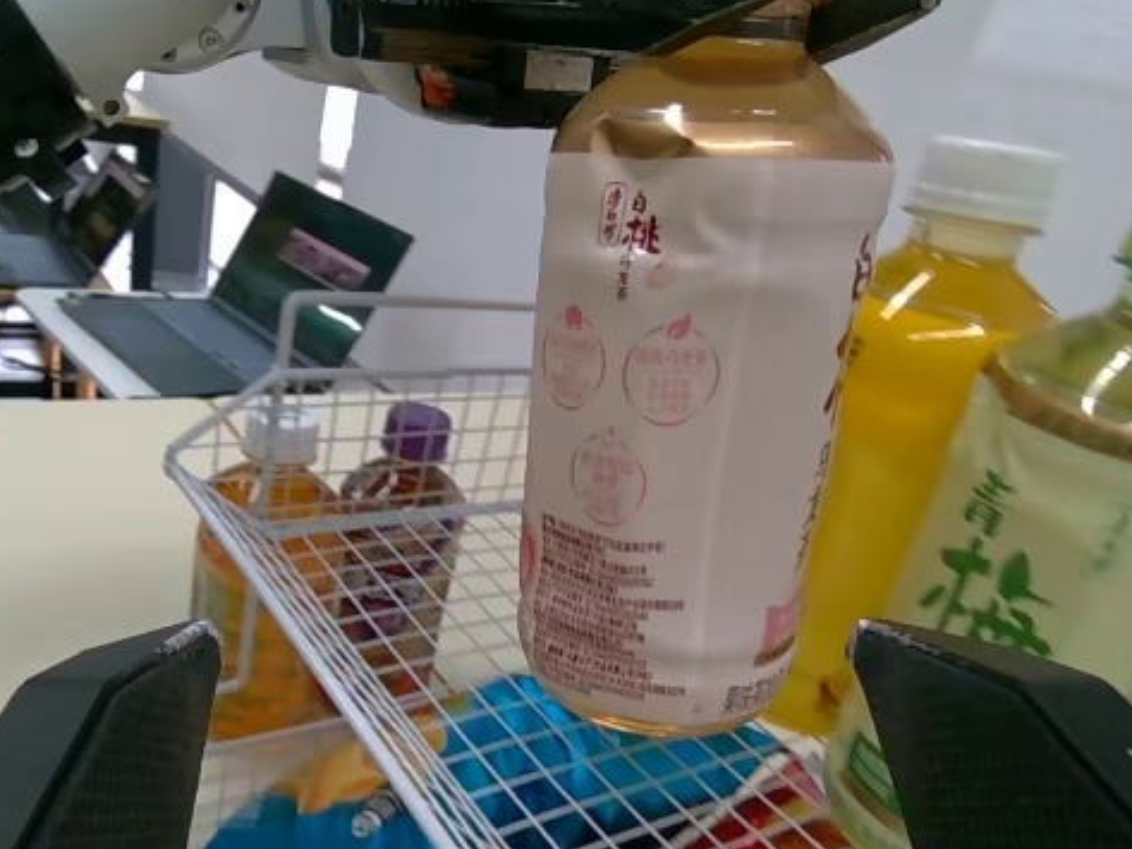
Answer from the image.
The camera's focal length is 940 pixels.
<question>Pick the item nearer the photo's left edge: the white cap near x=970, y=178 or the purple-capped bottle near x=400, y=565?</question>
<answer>the purple-capped bottle</answer>
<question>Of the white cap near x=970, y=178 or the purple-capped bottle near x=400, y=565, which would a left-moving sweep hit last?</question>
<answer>the purple-capped bottle</answer>
